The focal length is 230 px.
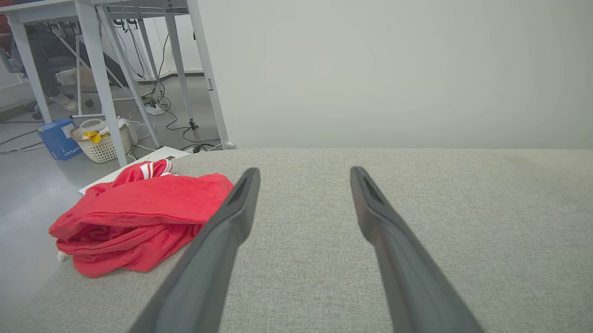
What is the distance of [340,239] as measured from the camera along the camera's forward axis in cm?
25.0

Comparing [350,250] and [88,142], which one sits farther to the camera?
[88,142]

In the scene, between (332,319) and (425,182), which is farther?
(425,182)

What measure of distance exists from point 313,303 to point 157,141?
1.26 metres

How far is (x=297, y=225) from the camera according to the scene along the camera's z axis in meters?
0.27

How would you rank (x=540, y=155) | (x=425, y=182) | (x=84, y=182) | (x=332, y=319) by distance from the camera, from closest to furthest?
(x=332, y=319)
(x=425, y=182)
(x=540, y=155)
(x=84, y=182)

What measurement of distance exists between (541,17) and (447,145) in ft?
1.09

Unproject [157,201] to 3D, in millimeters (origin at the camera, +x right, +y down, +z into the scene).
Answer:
(-149, 46, 240)

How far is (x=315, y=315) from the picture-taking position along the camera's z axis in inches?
7.51

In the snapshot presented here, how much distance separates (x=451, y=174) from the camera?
34.2 centimetres

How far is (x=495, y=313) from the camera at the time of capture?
0.18 metres

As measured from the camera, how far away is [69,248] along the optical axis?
223mm

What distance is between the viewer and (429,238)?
244mm

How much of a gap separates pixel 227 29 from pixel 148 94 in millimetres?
1803

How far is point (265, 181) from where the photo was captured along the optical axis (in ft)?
1.15

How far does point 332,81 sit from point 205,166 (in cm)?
37.4

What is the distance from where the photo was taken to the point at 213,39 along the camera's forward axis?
562mm

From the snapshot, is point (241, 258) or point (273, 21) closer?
point (241, 258)

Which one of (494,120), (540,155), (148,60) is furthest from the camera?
(148,60)

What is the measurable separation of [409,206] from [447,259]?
0.247 feet

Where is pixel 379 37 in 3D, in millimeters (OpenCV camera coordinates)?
(190, -276, 508)

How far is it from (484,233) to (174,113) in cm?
181.9

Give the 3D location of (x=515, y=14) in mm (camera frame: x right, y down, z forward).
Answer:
(458, -303, 444)
